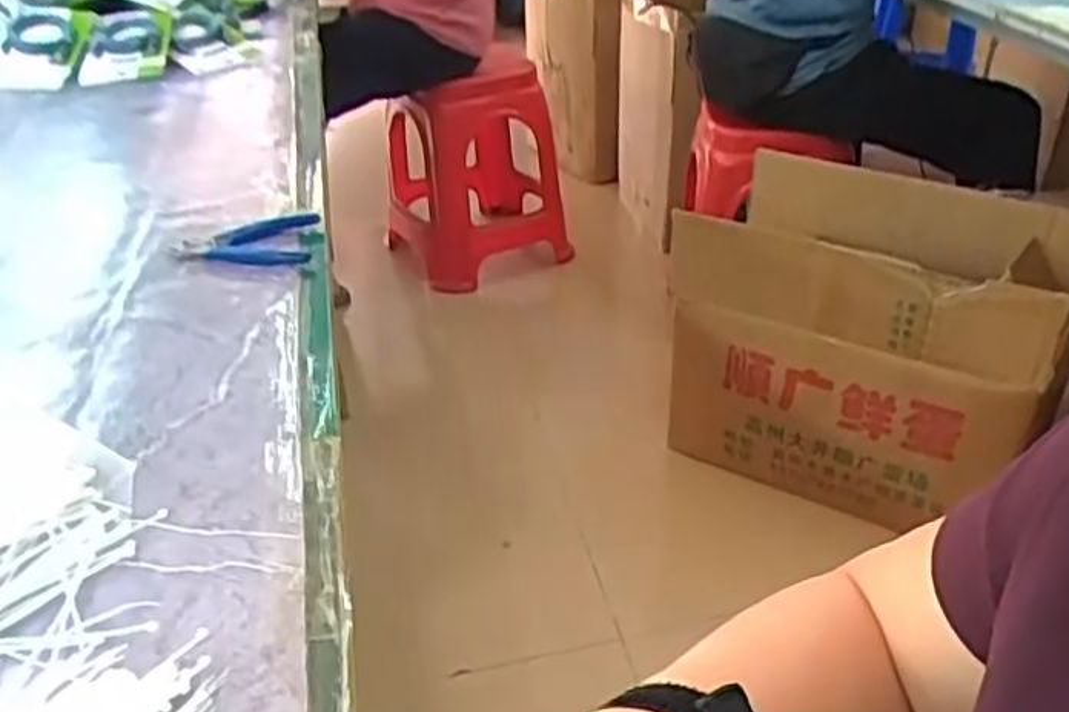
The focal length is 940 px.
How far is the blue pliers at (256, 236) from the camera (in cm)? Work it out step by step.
Edges: (176, 252), (310, 252)
Actual size parallel to the image plane ≈ 11.1 cm
Size in pixels = 310 − 176 = 134 px
Distance = focal length × actual size / size in pixels = 940 × 11.1 / 134 = 77.9 cm
